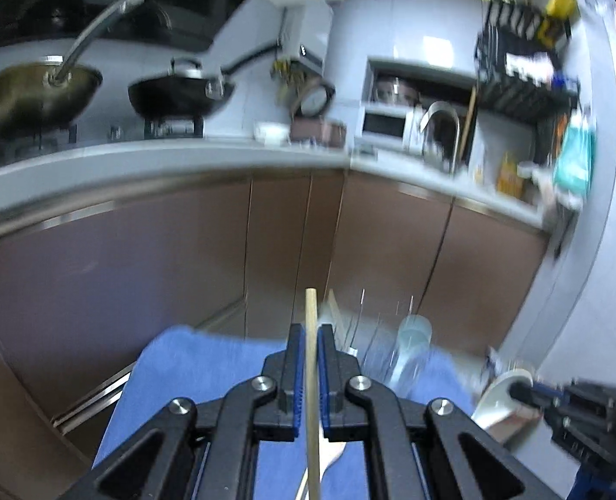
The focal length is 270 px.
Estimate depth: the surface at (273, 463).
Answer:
9.9in
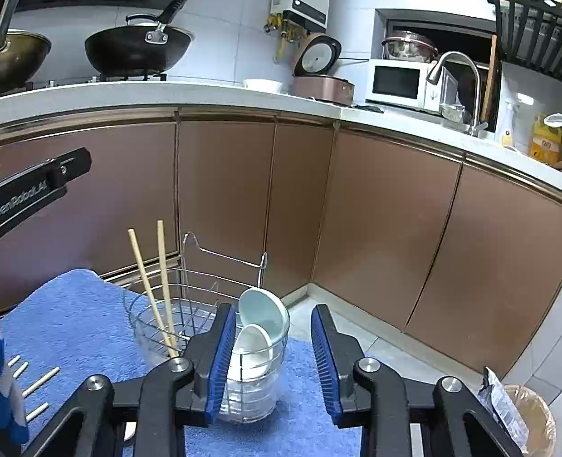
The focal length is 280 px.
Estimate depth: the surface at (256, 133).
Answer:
26.6in
